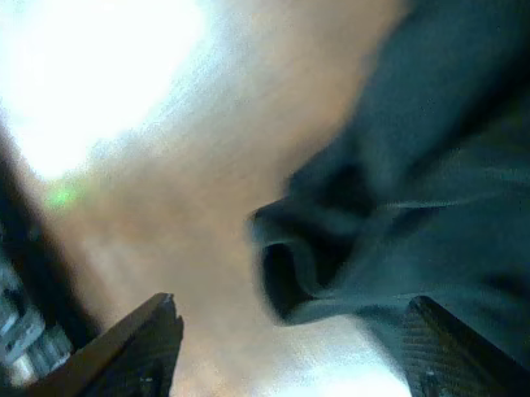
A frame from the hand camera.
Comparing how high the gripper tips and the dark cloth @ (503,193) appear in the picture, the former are lower.
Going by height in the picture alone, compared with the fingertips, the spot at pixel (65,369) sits lower.
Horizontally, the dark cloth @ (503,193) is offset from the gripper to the right.
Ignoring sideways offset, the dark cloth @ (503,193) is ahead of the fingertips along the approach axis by 7.1 cm.
